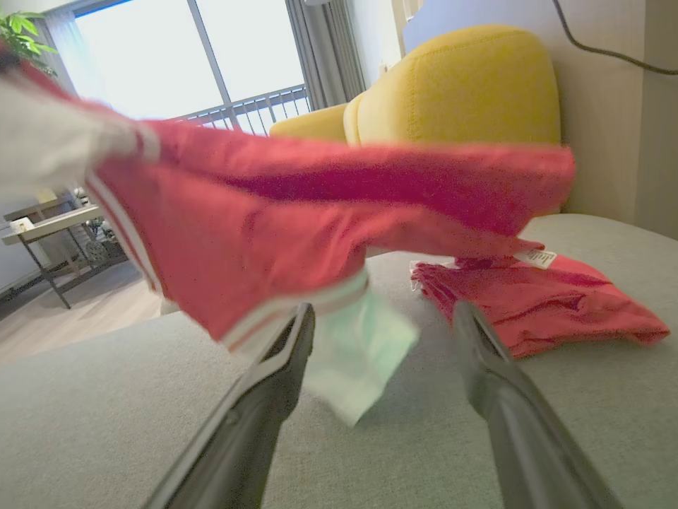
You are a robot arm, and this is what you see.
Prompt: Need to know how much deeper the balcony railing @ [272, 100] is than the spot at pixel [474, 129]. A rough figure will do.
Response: Around 3214 mm deeper.

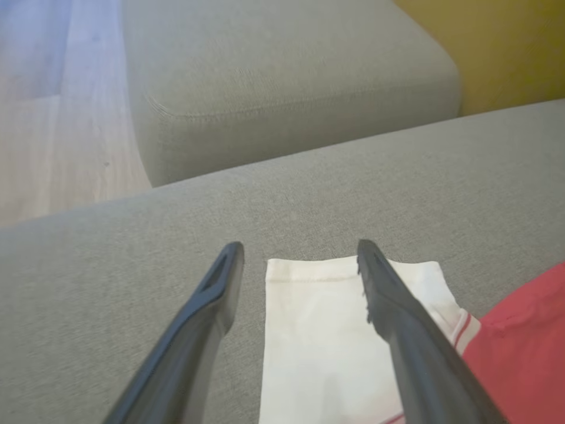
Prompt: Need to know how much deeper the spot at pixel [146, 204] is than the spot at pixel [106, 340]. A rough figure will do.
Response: Around 81 mm deeper.

